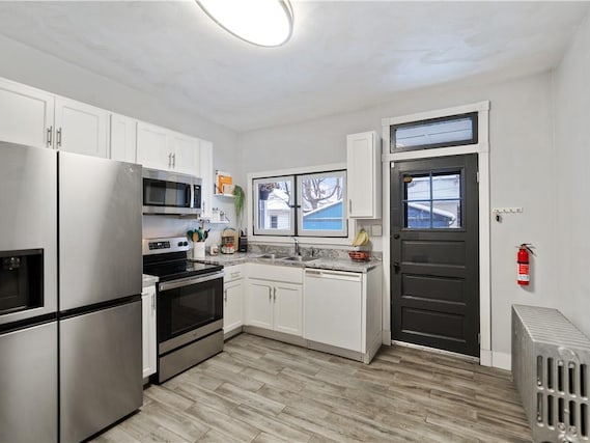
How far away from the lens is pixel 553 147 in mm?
2754

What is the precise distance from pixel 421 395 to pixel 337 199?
2183 millimetres

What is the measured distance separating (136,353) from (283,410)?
1.12 metres

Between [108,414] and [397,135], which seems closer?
[108,414]

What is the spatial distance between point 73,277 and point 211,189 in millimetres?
1946

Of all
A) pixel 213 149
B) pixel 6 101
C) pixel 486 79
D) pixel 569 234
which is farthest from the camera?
pixel 213 149

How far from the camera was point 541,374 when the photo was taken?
1.89 meters

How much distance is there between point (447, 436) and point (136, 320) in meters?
2.18

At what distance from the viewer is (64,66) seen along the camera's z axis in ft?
8.06

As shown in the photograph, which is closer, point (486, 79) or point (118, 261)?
point (118, 261)

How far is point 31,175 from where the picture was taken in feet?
5.19

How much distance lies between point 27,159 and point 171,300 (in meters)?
1.45

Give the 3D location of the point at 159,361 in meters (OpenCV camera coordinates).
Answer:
(-1.12, 1.15, 2.47)

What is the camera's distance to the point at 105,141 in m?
2.47

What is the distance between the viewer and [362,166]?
10.9 ft

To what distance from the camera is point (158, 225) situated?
3173 mm

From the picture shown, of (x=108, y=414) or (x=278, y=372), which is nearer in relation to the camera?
(x=108, y=414)

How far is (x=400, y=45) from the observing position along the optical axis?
2308mm

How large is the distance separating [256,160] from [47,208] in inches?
117

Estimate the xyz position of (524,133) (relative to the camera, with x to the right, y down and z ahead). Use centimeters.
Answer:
(206, -80, 286)

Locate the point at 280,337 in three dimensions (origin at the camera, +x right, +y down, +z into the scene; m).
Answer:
(-0.17, 1.31, 3.46)

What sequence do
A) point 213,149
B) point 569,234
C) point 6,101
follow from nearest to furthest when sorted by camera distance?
1. point 6,101
2. point 569,234
3. point 213,149

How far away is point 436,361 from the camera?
9.91 ft
